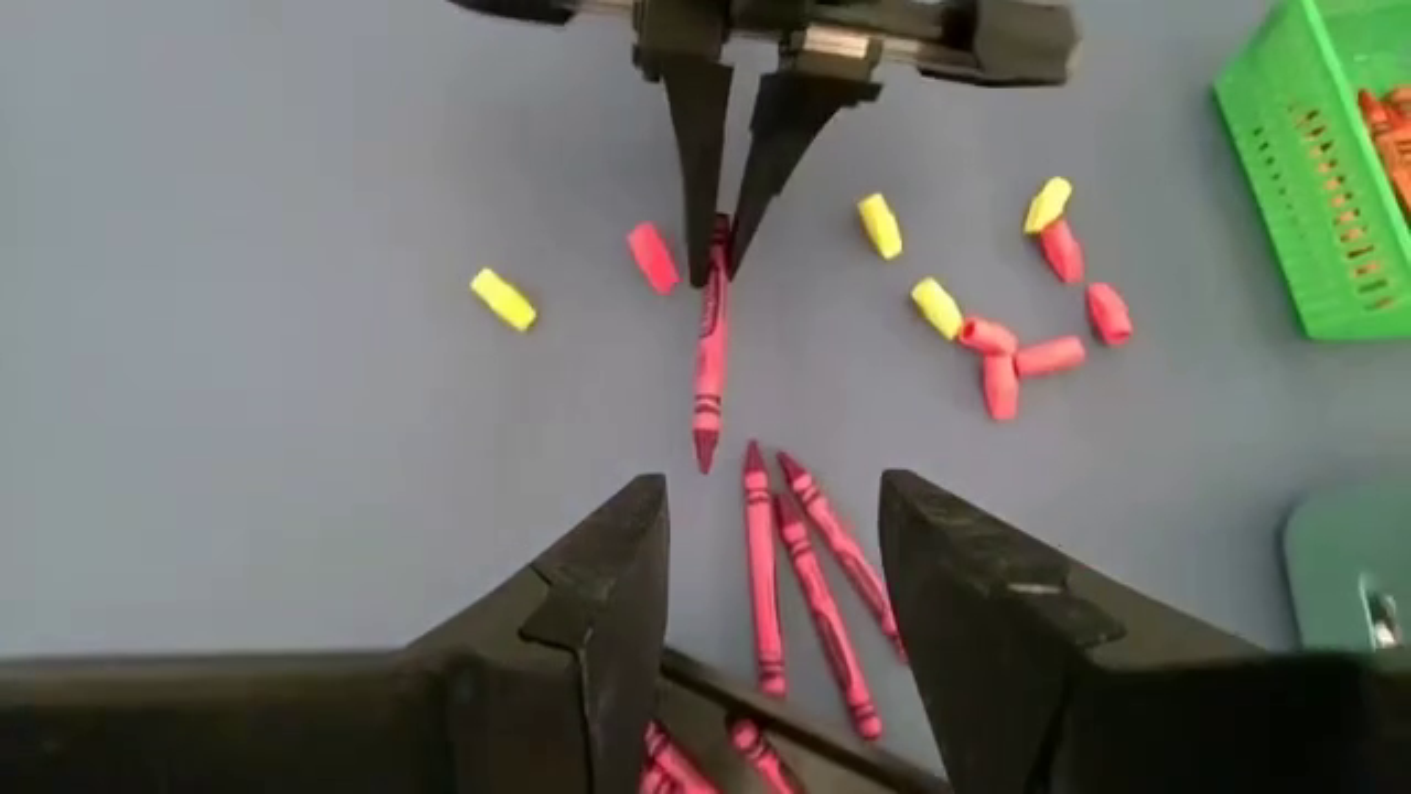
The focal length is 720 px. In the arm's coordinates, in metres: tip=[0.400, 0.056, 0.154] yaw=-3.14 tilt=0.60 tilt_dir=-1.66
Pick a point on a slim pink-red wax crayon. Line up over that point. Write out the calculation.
Slim pink-red wax crayon: pixel (841, 653)
Where the gripper would land: (703, 549)
Error right in the picture ≈ 0.049 m
Error up in the picture ≈ -0.036 m
Picture right, in the arm's axes = (cos(yaw), sin(yaw)) = (cos(-3.14), sin(-3.14)) = (-1.000, -0.002)
Picture up, in the arm's axes = (-sin(yaw), cos(yaw)) = (0.002, -1.000)
Move = error right * picture right + error up * picture up = 0.049 * (-1.000, -0.002) + (-0.036) * (0.002, -1.000) = (-0.049, 0.036) m
Target = tip + move = (0.400, 0.056) + (-0.049, 0.036) = (0.351, 0.092) m
Distance to move = sqrt((-0.049)^2 + 0.036^2) = 0.061 m
Lined up already (within 0.02 m)? 0.061 >= 0.02, so no
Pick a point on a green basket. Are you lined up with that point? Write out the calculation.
Green basket: pixel (1334, 263)
Where the gripper would land: (703, 549)
Error right in the picture ≈ 0.247 m
Error up in the picture ≈ 0.112 m
Picture right, in the arm's axes = (cos(yaw), sin(yaw)) = (cos(-3.14), sin(-3.14)) = (-1.000, -0.002)
Picture up, in the arm's axes = (-sin(yaw), cos(yaw)) = (0.002, -1.000)
Move = error right * picture right + error up * picture up = 0.247 * (-1.000, -0.002) + 0.112 * (0.002, -1.000) = (-0.247, -0.112) m
Target = tip + move = (0.400, 0.056) + (-0.247, -0.112) = (0.153, -0.056) m
Distance to move = sqrt((-0.247)^2 + (-0.112)^2) = 0.271 m
Lined up (within 0.02 m)? 0.271 >= 0.02, so no
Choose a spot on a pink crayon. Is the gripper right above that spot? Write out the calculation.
Pink crayon: pixel (757, 475)
Where the gripper would land: (703, 549)
Error right in the picture ≈ 0.019 m
Error up in the picture ≈ 0.027 m
Picture right, in the arm's axes = (cos(yaw), sin(yaw)) = (cos(-3.14), sin(-3.14)) = (-1.000, -0.002)
Picture up, in the arm's axes = (-sin(yaw), cos(yaw)) = (0.002, -1.000)
Move = error right * picture right + error up * picture up = 0.019 * (-1.000, -0.002) + 0.027 * (0.002, -1.000) = (-0.019, -0.027) m
Target = tip + move = (0.400, 0.056) + (-0.019, -0.027) = (0.381, 0.029) m
Distance to move = sqrt((-0.019)^2 + (-0.027)^2) = 0.033 m
Lined up (within 0.02 m)? 0.033 >= 0.02, so no
